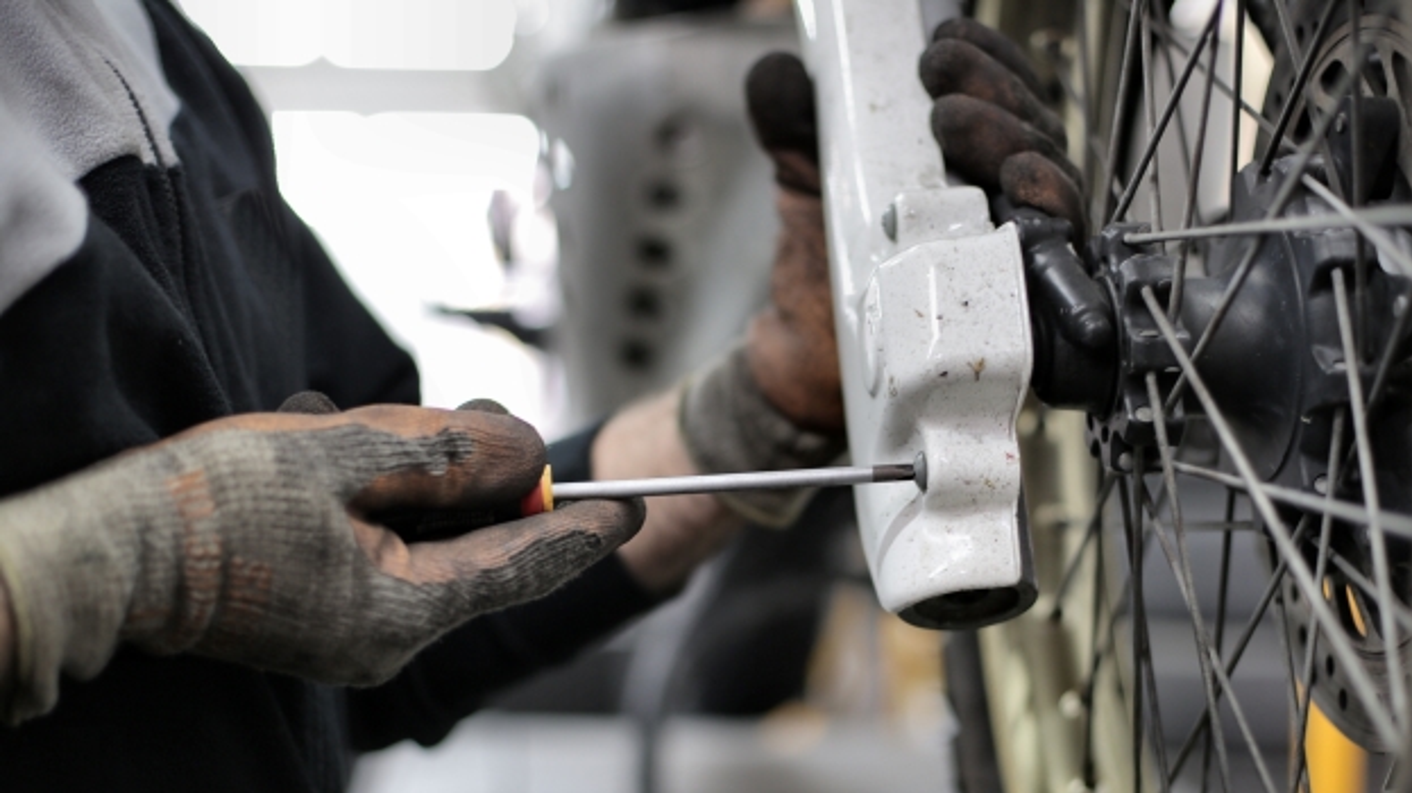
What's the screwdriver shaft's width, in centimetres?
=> 0.5 centimeters
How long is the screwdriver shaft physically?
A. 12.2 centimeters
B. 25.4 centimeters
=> A
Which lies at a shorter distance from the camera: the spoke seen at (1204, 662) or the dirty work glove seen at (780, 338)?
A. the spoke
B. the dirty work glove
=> A
